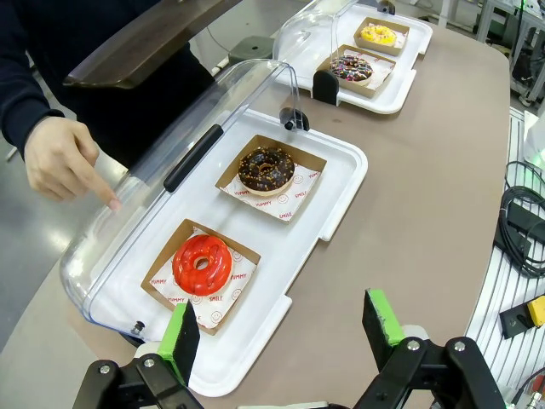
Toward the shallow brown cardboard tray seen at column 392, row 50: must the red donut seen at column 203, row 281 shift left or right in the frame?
right
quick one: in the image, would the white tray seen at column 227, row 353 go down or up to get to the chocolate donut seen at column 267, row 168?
up
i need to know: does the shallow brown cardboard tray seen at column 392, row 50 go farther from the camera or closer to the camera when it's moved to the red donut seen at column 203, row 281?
closer
